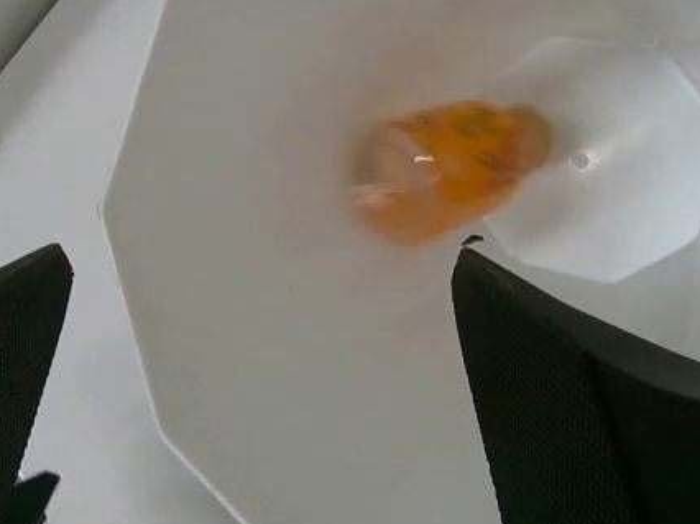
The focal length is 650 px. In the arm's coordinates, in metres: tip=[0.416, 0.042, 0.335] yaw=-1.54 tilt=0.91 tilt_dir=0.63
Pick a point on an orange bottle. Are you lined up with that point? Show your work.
Orange bottle: at (437, 168)
Spot straight below the gripper: (569, 146)
Gap right in the picture ≈ -0.039 m
Gap up in the picture ≈ -0.005 m
Picture right, in the arm's axes = (cos(yaw), sin(yaw)) = (cos(-1.54), sin(-1.54)) = (0.031, -1.000)
Picture up, in the arm's axes = (-sin(yaw), cos(yaw)) = (1.000, 0.031)
Move = gap right · picture right + gap up · picture up = -0.039 · (0.031, -1.000) + (-0.005) · (1.000, 0.031) = (-0.006, 0.039) m
Target = tip + move = (0.416, 0.042) + (-0.006, 0.039) = (0.410, 0.081) m
Distance to move = √((-0.006)² + 0.039²) = 0.039 m
Lined up (within 0.02 m)? 0.039 ≥ 0.02, so no
